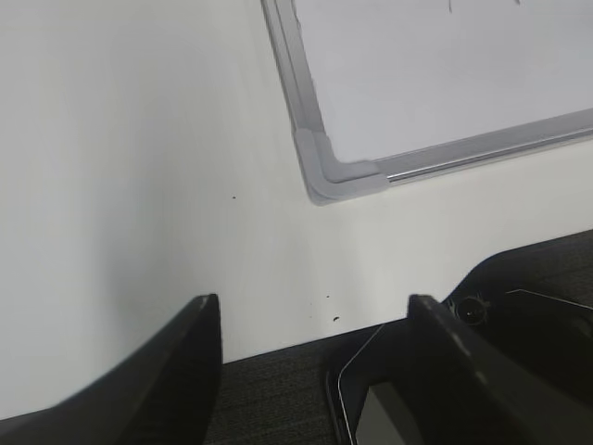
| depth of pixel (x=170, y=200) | 28.6 cm |
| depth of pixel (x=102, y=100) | 29.5 cm |
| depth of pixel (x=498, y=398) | 7.2 cm |
